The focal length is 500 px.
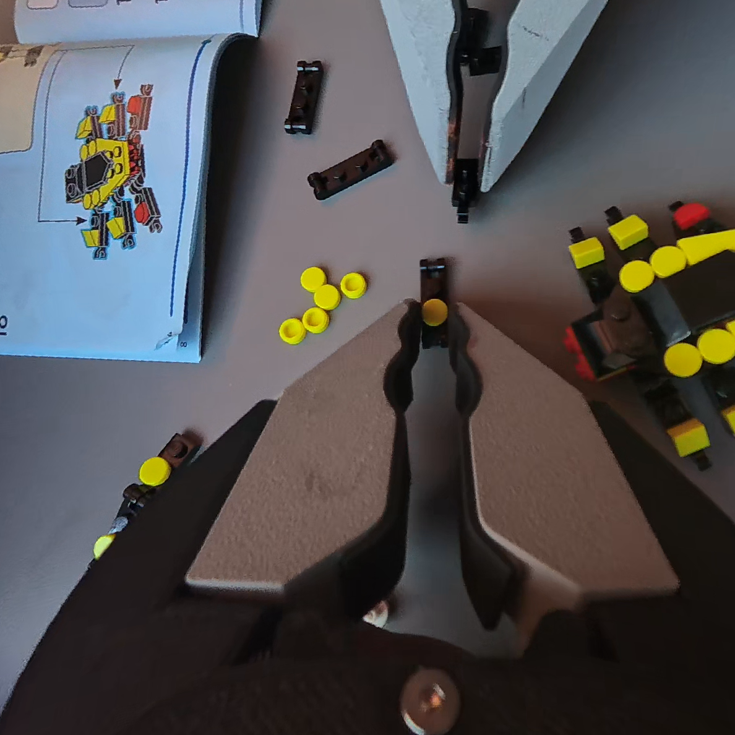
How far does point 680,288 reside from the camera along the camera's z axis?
4.31 inches

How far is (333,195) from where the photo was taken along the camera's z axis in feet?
0.566

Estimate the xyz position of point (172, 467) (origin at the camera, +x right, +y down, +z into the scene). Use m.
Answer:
(-0.057, 0.030, 0.162)

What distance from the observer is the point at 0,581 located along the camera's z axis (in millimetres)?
173

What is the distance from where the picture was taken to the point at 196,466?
3.41 inches

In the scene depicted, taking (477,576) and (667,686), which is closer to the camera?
(667,686)

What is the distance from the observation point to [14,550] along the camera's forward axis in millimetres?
174

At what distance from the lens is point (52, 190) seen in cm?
18.5

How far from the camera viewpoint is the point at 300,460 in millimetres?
85

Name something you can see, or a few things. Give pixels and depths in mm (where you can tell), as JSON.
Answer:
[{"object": "yellow round tile", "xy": [434, 312]}, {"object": "open instruction booklet", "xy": [100, 159], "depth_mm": 180}]

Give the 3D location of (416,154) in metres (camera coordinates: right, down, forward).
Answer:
(0.018, -0.073, 0.168)

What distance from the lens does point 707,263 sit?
10.7 centimetres

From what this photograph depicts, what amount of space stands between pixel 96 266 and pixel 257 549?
14.2 cm

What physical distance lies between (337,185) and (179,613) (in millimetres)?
139

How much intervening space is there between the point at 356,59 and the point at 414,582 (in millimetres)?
179

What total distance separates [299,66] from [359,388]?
0.466 feet
